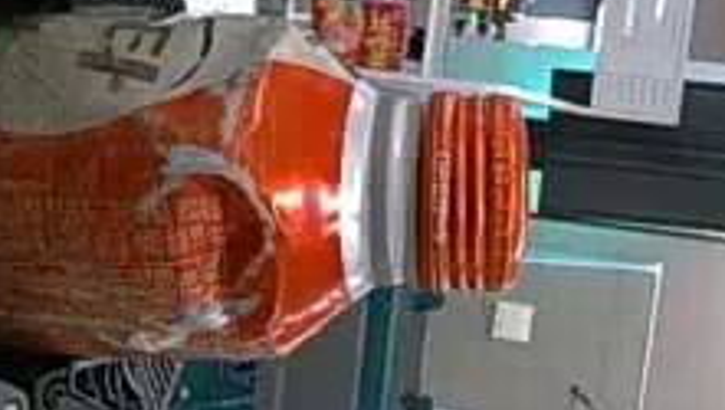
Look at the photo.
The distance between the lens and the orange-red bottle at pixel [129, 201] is 126 millimetres.
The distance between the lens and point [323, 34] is 1509 millimetres.
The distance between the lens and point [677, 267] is 2202 millimetres.
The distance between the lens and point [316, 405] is 321 millimetres.
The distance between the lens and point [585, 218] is 1626 millimetres.
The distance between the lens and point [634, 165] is 1476 millimetres.
